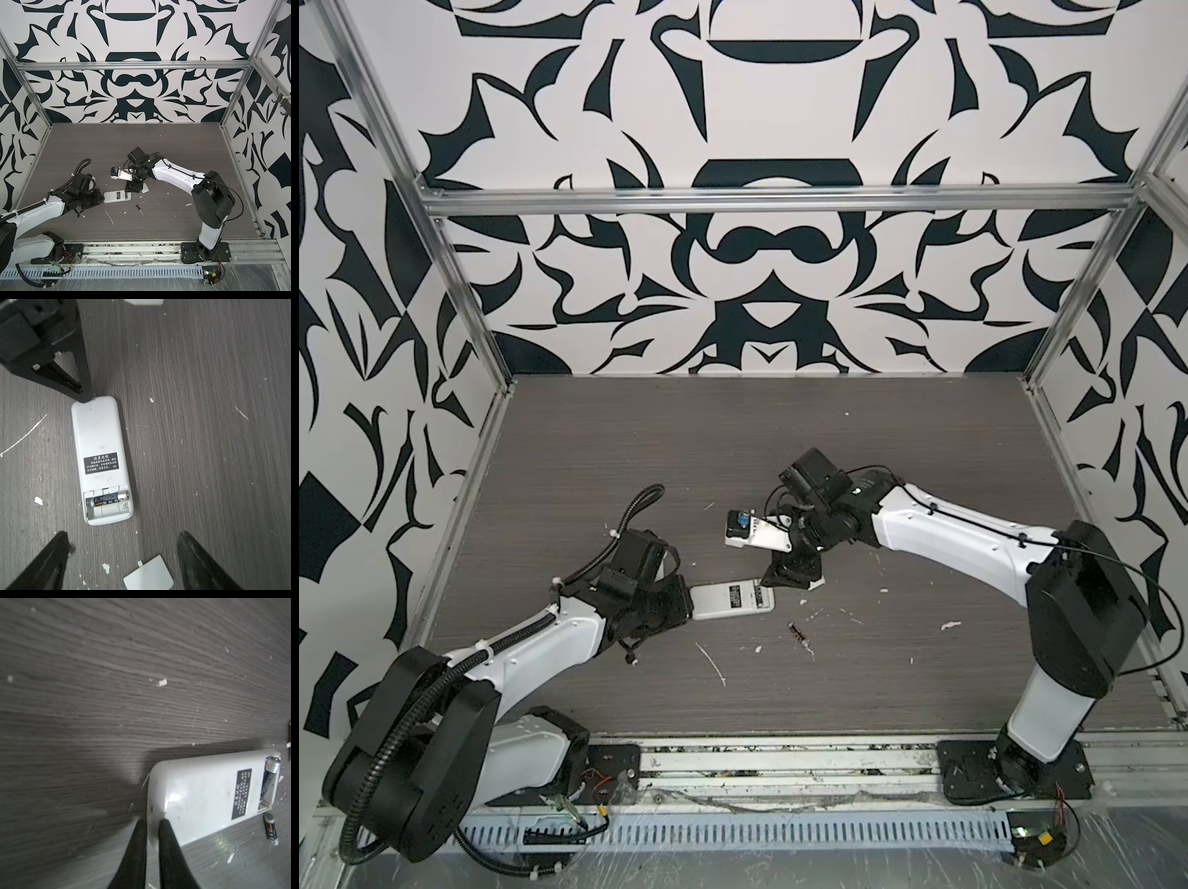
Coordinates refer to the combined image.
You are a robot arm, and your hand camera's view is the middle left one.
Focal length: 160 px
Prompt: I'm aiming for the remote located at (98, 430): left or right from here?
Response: Should be left.

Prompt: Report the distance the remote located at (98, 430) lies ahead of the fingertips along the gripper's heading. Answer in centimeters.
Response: It's 11.1 cm.

